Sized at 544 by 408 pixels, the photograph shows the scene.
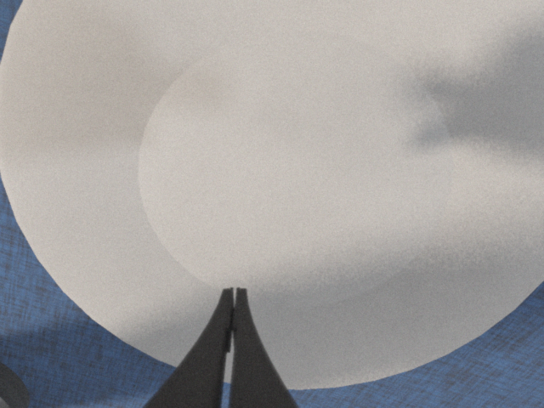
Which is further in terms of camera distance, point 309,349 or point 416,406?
point 416,406

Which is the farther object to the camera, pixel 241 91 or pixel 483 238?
pixel 483 238

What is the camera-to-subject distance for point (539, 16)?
0.138 meters

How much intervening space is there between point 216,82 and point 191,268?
9.8 centimetres

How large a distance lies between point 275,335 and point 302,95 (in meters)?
0.135

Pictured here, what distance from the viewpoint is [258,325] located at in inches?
9.02

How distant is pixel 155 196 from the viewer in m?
0.192

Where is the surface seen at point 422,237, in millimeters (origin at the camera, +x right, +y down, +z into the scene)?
(73, 16, 200)

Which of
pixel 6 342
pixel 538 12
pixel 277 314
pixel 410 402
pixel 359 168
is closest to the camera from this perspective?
pixel 538 12

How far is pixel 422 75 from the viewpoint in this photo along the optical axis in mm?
159

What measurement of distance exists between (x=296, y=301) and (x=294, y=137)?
96 millimetres

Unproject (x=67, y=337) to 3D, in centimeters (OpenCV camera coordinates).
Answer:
(-12.5, 8.2, 25.0)

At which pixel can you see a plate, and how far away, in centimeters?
(282,171), 18.3 centimeters

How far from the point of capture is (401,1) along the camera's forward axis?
0.465 ft

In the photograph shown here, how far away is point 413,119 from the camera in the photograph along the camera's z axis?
0.169 meters

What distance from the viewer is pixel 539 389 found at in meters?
0.265

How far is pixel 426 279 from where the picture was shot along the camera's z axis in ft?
0.686

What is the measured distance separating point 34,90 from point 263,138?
8.9 cm
